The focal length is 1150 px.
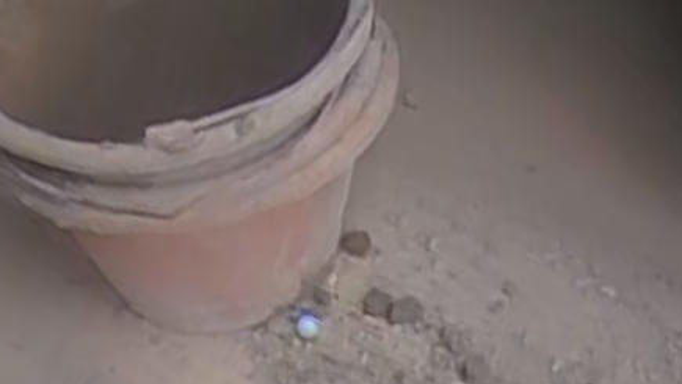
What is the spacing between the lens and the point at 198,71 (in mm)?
801

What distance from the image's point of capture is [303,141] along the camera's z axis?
0.631 meters

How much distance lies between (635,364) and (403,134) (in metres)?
0.304

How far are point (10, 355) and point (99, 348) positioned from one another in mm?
58

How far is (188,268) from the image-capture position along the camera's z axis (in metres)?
0.703

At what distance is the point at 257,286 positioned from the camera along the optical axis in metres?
0.722

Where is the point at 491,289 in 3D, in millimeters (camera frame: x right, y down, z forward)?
(100, 65, 769)

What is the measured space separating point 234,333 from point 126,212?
178 millimetres

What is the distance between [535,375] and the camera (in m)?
0.722

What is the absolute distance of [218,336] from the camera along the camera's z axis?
2.503ft

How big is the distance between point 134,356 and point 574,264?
11.84 inches

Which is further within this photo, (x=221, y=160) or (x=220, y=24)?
(x=220, y=24)

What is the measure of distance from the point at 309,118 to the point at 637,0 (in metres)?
0.287

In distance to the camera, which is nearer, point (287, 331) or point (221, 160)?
point (221, 160)

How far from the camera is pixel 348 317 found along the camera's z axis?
2.497ft

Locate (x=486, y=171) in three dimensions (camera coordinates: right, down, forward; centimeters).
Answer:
(11.3, -1.6, 89.2)

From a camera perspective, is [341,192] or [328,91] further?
[341,192]

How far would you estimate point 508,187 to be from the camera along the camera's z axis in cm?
87.5

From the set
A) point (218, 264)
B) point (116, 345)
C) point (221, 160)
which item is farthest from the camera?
point (116, 345)

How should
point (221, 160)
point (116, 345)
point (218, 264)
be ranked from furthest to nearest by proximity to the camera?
point (116, 345), point (218, 264), point (221, 160)

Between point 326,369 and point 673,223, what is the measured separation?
0.956 ft

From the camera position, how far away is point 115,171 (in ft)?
1.985

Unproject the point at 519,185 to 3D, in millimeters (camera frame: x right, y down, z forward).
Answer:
(135, -5, 869)
